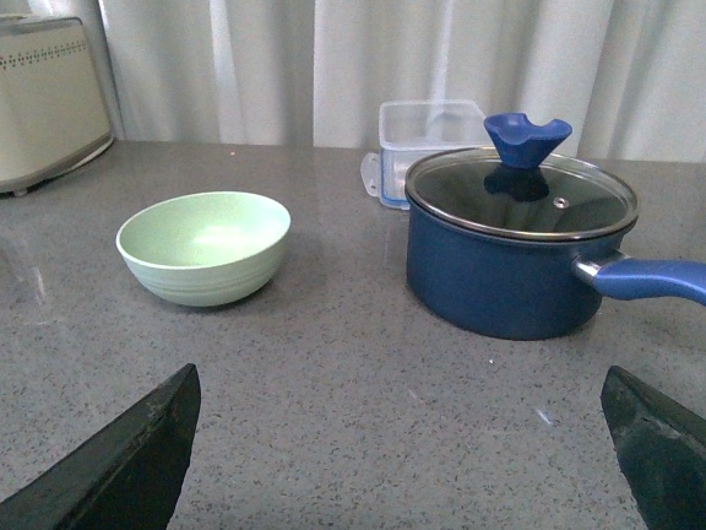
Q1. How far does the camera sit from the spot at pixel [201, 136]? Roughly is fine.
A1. 79 cm.

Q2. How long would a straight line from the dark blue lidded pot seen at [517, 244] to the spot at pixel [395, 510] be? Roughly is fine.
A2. 17 cm.

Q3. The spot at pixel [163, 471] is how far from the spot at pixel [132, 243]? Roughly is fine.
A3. 33 cm.

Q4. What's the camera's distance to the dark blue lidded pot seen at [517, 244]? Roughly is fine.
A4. 30 cm.

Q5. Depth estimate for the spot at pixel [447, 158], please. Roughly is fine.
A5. 42 cm.

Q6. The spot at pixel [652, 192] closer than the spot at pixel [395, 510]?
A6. No.

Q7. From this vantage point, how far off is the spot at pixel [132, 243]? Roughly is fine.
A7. 38 cm.

